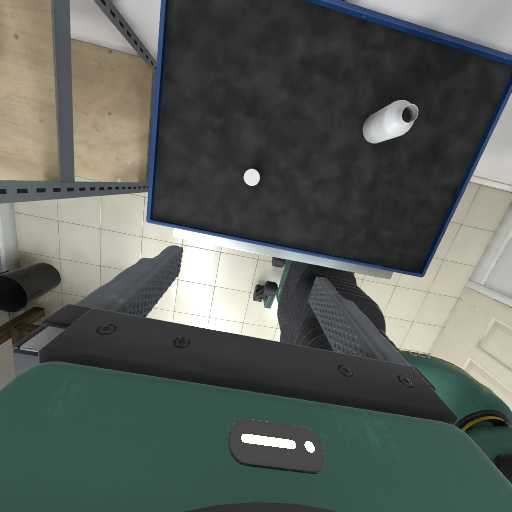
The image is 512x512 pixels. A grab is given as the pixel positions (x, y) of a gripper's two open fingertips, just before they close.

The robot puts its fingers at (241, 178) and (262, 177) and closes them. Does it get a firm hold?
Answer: Yes

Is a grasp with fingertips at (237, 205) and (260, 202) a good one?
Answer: No

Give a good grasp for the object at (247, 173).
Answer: [[240, 170], [262, 184]]

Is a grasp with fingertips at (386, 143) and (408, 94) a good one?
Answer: Yes

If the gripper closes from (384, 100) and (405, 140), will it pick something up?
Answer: Yes

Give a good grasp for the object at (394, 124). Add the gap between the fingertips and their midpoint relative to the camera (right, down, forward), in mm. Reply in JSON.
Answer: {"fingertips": [[390, 96], [399, 143]], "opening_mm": 77, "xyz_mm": [244, -238, 390]}

